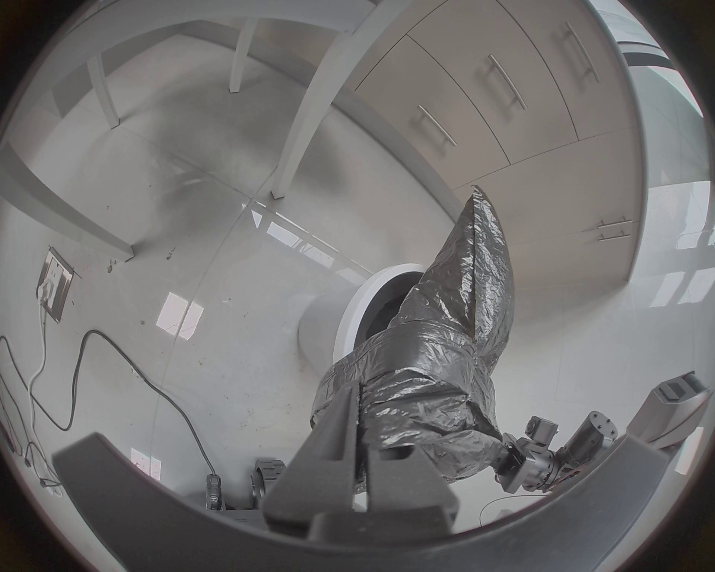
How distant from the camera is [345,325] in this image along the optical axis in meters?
0.19

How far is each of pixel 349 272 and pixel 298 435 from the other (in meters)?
0.41

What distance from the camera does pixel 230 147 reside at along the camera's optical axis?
0.33 m

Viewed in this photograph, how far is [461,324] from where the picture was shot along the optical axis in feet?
0.37

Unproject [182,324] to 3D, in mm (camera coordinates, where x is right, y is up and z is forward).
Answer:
(-318, -68, 272)

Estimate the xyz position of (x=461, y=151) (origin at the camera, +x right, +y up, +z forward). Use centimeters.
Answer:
(31.0, 40.4, 45.3)

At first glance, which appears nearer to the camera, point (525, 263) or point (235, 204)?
point (235, 204)

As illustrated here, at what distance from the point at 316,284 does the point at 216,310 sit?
21.4 cm

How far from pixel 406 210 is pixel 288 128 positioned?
0.44m

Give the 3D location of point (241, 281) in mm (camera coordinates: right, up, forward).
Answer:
(-225, 11, 340)

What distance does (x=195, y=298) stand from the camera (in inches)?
11.41

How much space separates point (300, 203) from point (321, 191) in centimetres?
7.1

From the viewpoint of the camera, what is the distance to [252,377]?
0.33 meters

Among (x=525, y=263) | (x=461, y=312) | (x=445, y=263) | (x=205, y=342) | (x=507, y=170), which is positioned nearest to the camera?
(x=461, y=312)

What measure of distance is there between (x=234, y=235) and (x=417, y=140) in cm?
56.7

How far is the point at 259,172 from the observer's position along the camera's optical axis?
0.37 meters

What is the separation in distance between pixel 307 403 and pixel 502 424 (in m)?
0.97

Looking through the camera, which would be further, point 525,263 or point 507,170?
point 525,263

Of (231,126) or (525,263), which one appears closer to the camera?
(231,126)

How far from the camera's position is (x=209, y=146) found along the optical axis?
303 mm

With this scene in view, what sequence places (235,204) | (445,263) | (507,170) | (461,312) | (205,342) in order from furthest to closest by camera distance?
(507,170) → (235,204) → (205,342) → (445,263) → (461,312)

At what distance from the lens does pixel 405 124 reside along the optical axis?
44.6cm

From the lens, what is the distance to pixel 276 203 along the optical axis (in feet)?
1.27
